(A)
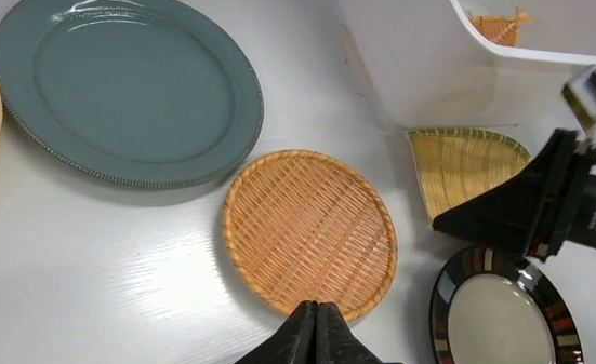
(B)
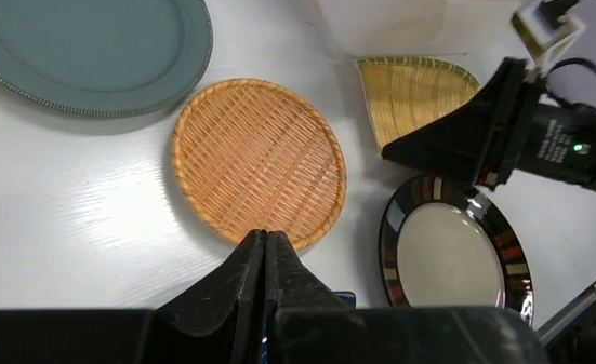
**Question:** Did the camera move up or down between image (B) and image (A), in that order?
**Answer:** up

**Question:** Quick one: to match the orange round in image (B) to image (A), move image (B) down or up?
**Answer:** down

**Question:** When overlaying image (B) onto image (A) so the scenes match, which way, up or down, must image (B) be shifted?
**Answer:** down

